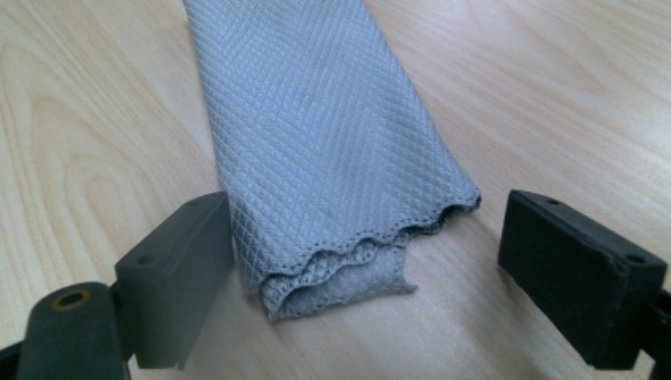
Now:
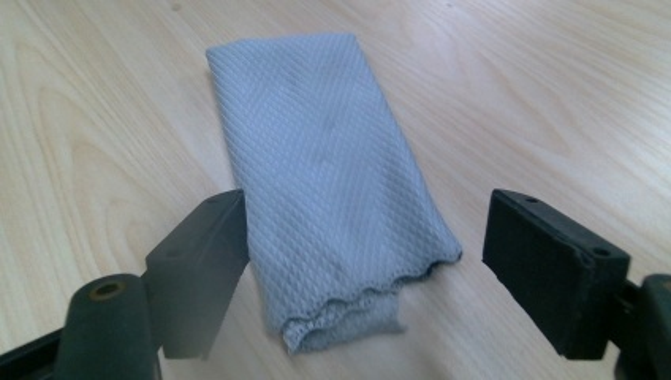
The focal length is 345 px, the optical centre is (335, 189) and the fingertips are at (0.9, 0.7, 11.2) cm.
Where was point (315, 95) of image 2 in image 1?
[304, 34]
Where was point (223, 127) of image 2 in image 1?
[199, 71]
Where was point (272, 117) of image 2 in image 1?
[255, 58]
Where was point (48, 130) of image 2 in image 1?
[7, 86]
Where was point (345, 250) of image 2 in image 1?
[338, 196]
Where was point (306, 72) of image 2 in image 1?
[293, 10]
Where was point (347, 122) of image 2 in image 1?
[340, 61]
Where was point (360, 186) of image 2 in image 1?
[355, 127]
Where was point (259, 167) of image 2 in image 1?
[237, 108]
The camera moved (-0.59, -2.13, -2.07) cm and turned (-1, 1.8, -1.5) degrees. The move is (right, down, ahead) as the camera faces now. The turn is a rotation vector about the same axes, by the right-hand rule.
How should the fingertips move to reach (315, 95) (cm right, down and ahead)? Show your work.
In image 1: (304, 34)
Lens distortion: small
Corrected for the turn = (304, 34) rotated by (1, -1.8, 1.5) degrees = (297, 25)
Parallax in y = 25 - 95 = -70 px
Pixels from centre = 25 - 189 = -164 px
Depth = (focal length * move down - pixels from centre * move ahead) / parallax = (345 * (-2.13) - (-164) * (-2.07)) / (-70) = (-734.85 - 339.48) / (-70) = -1074.33 / (-70) = 15.3 cm
Right of the camera = (x - centre x) * depth / focal length = (315 - 335) * 15.3 / 345 = -0.9 cm
Down from the camera = (y - centre y) * depth / focal length = (95 - 189) * 15.3 / 345 = -4.2 cm
Offset = (right, down, depth) - fingertips = (-0.9, -4.2, 15.3) - (0.9, 0.7, 11.2) = (-1.8, -4.9, 4.1) cm
Would closing now pinch that exact spot? no
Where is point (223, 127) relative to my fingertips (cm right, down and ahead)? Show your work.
In image 1: (199, 71)
Lens distortion: small
Corrected for the turn = (199, 71) rotated by (1, -1.8, 1.5) degrees = (189, 59)
Parallax in y = 59 - 127 = -68 px
Pixels from centre = 59 - 189 = -130 px
Depth = (focal length * move down - pixels from centre * move ahead) / parallax = (345 * (-2.13) - (-130) * (-2.07)) / (-68) = (-734.85 - 269.1) / (-68) = -1003.95 / (-68) = 14.8 cm
Right of the camera = (x - centre x) * depth / focal length = (223 - 335) * 14.8 / 345 = -4.8 cm
Down from the camera = (y - centre y) * depth / focal length = (127 - 189) * 14.8 / 345 = -2.7 cm
Offset = (right, down, depth) - fingertips = (-4.8, -2.7, 14.8) - (0.9, 0.7, 11.2) = (-5.7, -3.4, 3.6) cm
Would closing now pinch that exact spot? no
